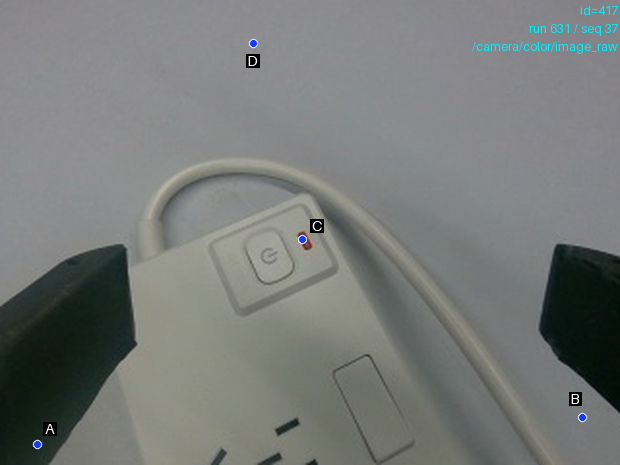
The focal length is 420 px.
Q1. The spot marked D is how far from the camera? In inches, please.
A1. About 8.4 inches from the camera.

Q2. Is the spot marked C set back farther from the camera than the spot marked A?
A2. yep

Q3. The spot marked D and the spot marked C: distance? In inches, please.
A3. Best guess: 4.8 inches.

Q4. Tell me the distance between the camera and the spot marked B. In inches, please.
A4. 6.0 inches from the camera.

